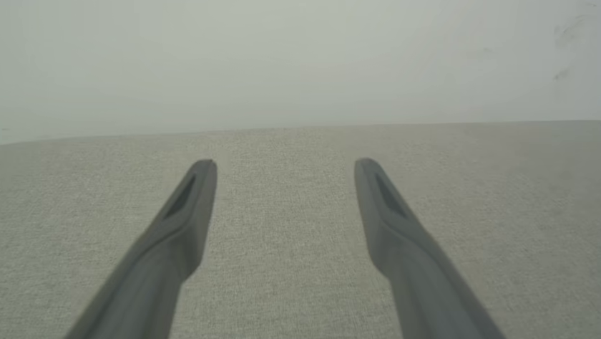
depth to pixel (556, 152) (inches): 17.4
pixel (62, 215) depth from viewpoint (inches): 12.1
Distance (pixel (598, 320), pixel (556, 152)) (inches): 10.6
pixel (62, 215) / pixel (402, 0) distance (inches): 23.7
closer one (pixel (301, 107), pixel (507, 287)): pixel (507, 287)
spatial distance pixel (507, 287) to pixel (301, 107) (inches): 19.7
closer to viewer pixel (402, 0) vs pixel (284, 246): pixel (284, 246)
